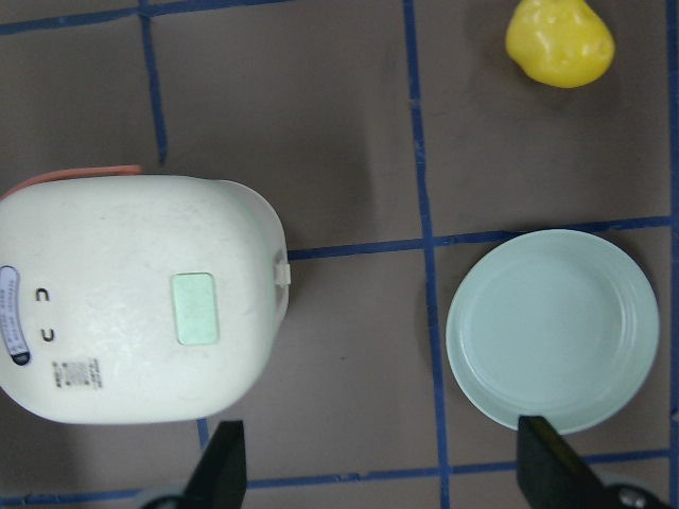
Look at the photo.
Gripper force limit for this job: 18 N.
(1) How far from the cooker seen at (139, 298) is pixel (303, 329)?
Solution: Estimated: 21.6cm.
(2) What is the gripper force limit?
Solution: 18 N
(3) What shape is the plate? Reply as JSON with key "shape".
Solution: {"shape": "round"}
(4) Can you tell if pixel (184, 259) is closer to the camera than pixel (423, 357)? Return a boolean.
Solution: true
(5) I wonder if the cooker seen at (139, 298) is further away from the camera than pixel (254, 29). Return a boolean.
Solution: false
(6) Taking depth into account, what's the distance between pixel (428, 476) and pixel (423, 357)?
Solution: Estimated: 13.0cm.
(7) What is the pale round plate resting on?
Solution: a grey surface with blue lines
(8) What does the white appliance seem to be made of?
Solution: plastic
